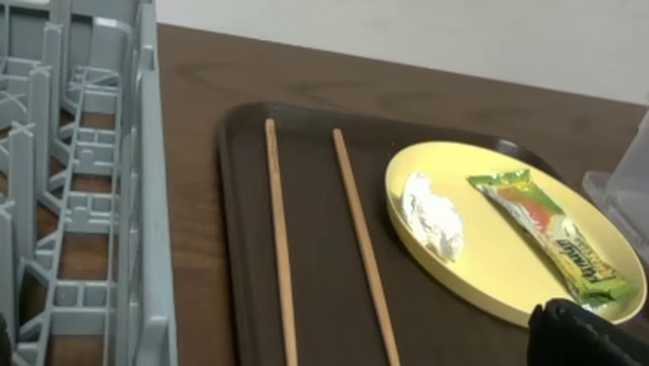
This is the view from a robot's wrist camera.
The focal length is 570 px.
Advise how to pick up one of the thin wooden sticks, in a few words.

Grip it gently near the middle.

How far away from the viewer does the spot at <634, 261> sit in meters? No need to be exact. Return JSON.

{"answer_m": 0.43}

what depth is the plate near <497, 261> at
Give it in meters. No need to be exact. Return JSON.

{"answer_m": 0.40}

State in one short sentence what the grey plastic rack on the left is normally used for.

It is normally used for holding dishes or glasses.

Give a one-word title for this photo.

Tableware

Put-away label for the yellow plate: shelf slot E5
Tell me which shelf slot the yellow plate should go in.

Slot E5

